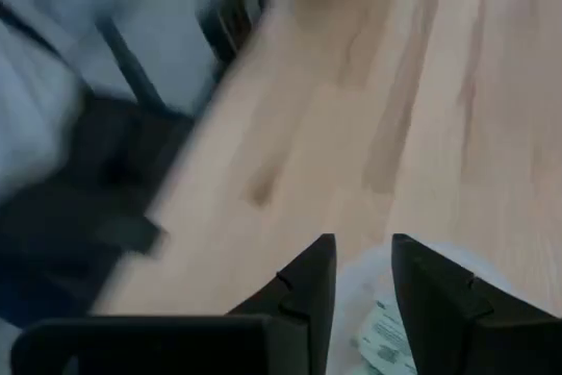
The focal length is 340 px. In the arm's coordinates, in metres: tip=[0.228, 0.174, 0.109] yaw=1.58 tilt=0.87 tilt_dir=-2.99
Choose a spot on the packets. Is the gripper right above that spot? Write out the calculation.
Packets: at (385, 339)
Where the gripper would land: (376, 308)
Offset right in the picture ≈ 0.005 m
Offset up in the picture ≈ -0.018 m
Picture right, in the arm's axes = (cos(yaw), sin(yaw)) = (cos(1.58), sin(1.58)) = (-0.009, 1.000)
Picture up, in the arm's axes = (-sin(yaw), cos(yaw)) = (-1.000, -0.009)
Move = offset right × picture right + offset up × picture up = 0.005 × (-0.009, 1.000) + (-0.018) × (-1.000, -0.009) = (0.018, 0.005) m
Goal = tip + move = (0.228, 0.174) + (0.018, 0.005) = (0.246, 0.179) m
Length of the move = √(0.018² + 0.005²) = 0.019 m
Lined up (within 0.02 m)? 0.019 < 0.02, so yes
